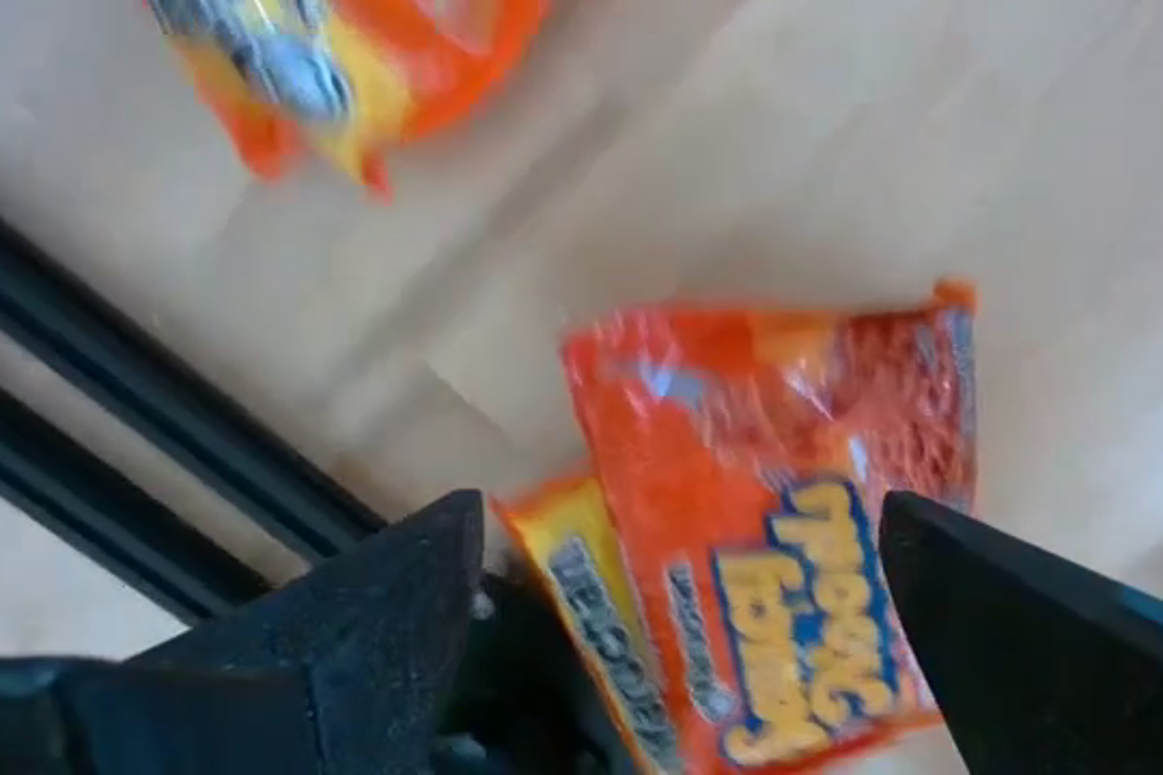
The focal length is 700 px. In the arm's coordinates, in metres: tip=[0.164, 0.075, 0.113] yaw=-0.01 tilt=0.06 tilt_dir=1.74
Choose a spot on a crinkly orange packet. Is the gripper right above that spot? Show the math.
Crinkly orange packet: pixel (763, 416)
Where the gripper would land: (657, 389)
Offset right in the image ≈ 0.027 m
Offset up in the image ≈ -0.007 m
Image right, in the arm's axes = (cos(yaw), sin(yaw)) = (cos(-0.01), sin(-0.01)) = (1.000, -0.010)
Image up, in the arm's axes = (-sin(yaw), cos(yaw)) = (0.010, 1.000)
Move = offset right * image right + offset up * image up = 0.027 * (1.000, -0.010) + (-0.007) * (0.010, 1.000) = (0.027, -0.007) m
Target = tip + move = (0.164, 0.075) + (0.027, -0.007) = (0.191, 0.068) m
Length of the move = sqrt(0.027^2 + (-0.007)^2) = 0.028 m
Lined up (within 0.02 m)? 0.028 >= 0.02, so no
